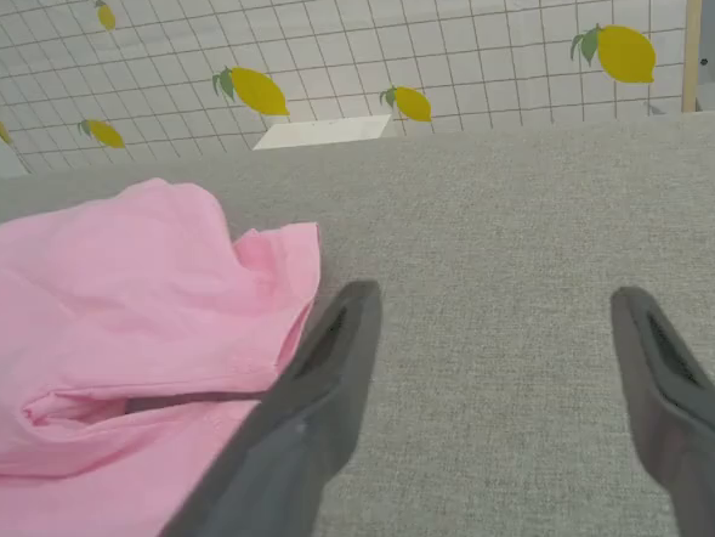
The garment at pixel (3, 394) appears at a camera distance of 250 mm.
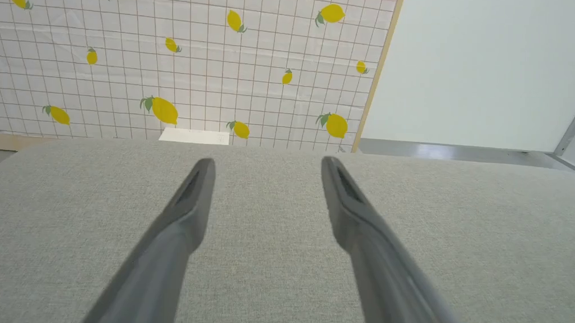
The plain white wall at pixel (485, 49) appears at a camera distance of 1144 mm.
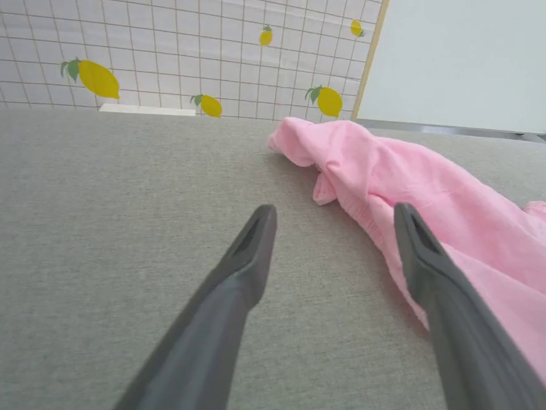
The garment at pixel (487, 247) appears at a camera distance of 200 mm.
